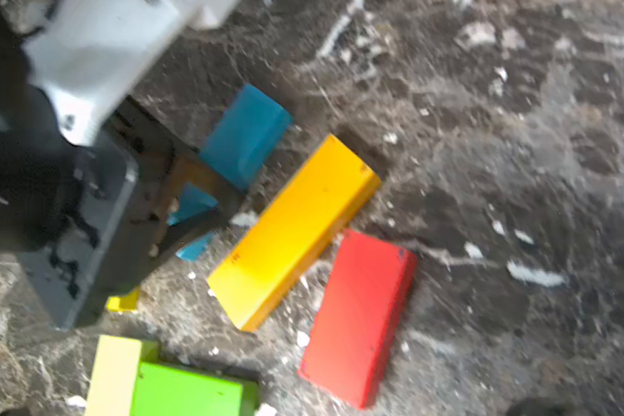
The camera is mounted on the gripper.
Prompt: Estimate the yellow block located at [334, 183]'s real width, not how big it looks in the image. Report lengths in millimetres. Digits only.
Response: 31

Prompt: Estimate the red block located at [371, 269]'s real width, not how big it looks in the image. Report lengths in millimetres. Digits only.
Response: 31

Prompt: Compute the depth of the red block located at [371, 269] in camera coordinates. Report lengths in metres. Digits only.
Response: 0.197

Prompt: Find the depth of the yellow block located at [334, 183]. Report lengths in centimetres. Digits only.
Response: 21.6

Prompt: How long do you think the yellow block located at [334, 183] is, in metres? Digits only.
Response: 0.090

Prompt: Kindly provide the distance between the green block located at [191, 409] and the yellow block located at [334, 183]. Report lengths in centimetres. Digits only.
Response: 11.4

